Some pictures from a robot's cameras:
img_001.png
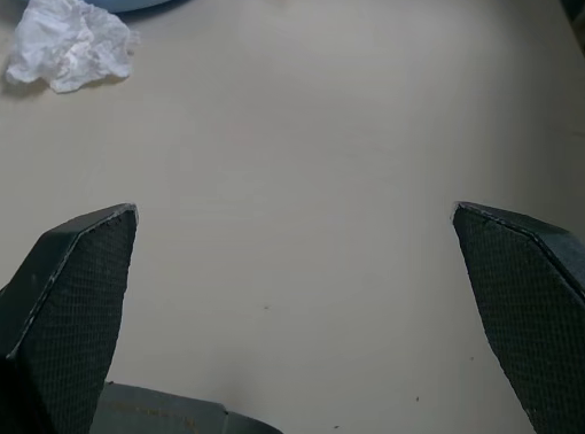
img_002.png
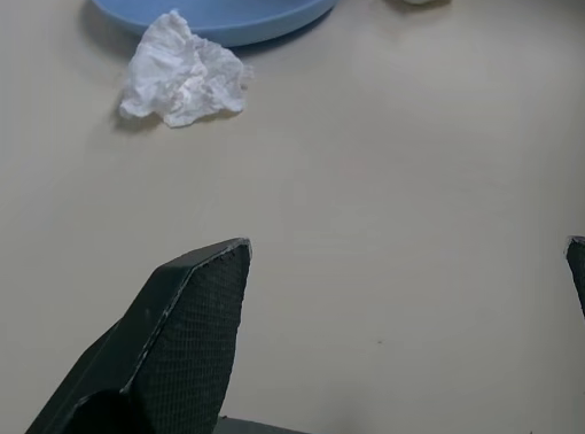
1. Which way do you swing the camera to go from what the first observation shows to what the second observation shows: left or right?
left
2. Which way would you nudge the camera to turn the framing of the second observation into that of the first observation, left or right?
right
